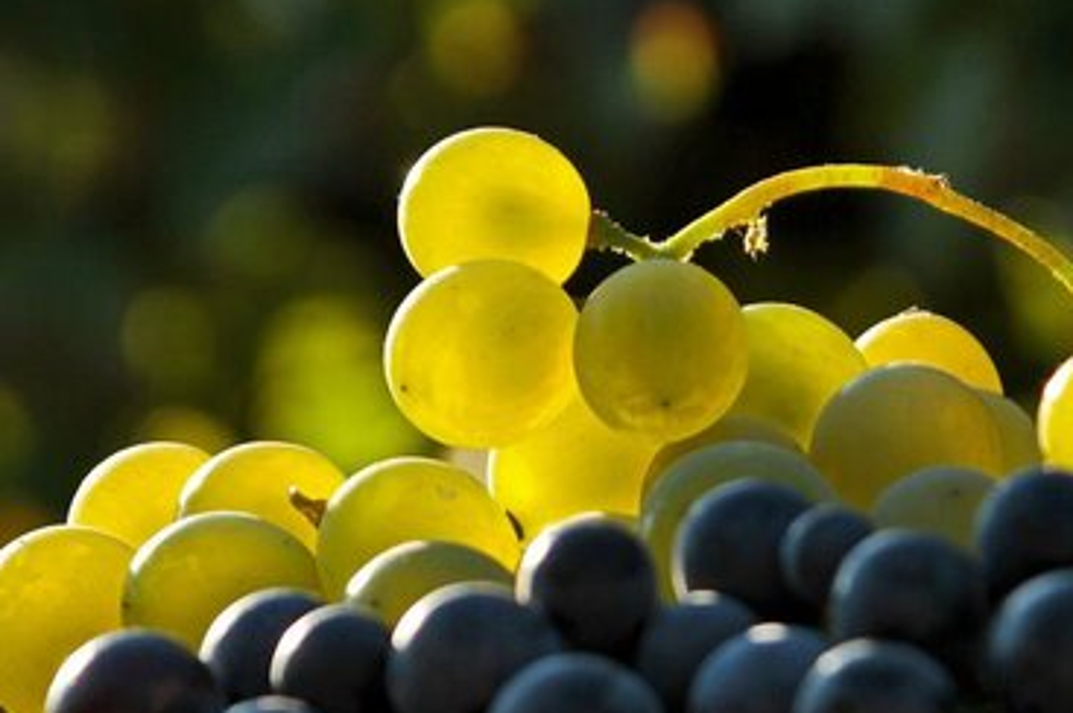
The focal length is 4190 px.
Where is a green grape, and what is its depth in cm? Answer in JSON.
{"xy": [410, 515], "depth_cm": 40.1}
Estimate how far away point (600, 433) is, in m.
0.420
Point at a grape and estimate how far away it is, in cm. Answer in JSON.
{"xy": [45, 609], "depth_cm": 41.1}
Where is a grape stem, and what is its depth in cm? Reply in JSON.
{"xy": [855, 176], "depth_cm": 42.1}
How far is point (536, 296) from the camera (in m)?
0.417
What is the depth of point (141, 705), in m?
0.368
